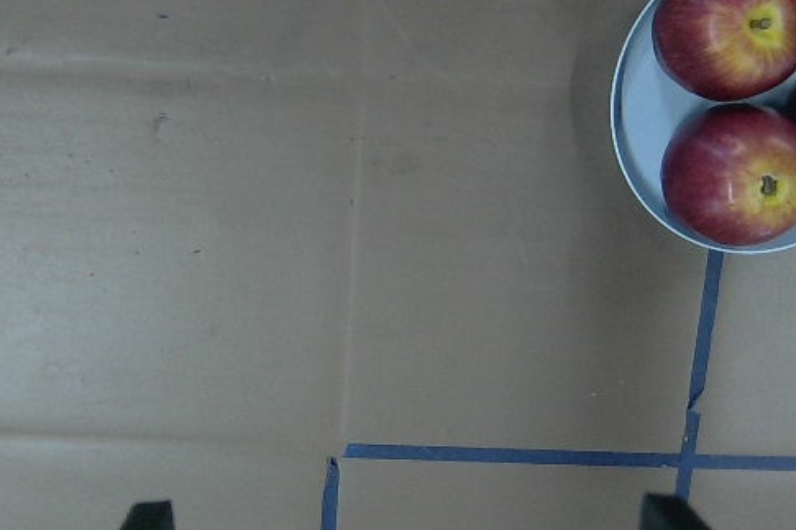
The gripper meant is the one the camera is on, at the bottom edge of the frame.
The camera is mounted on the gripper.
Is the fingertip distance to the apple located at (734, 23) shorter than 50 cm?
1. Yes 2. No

1.

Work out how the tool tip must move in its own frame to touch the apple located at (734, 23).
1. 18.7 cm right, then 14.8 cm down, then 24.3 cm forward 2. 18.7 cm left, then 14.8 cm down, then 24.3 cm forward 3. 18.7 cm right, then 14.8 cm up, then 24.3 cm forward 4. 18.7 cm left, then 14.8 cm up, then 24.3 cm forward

3.

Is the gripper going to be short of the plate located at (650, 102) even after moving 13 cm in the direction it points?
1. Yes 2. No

1.

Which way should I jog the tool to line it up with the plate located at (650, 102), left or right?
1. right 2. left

1.

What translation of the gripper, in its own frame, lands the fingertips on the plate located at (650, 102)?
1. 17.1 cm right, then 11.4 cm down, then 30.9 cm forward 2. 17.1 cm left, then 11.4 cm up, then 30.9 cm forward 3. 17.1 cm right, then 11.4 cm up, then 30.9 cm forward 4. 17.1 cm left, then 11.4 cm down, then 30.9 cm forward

3.

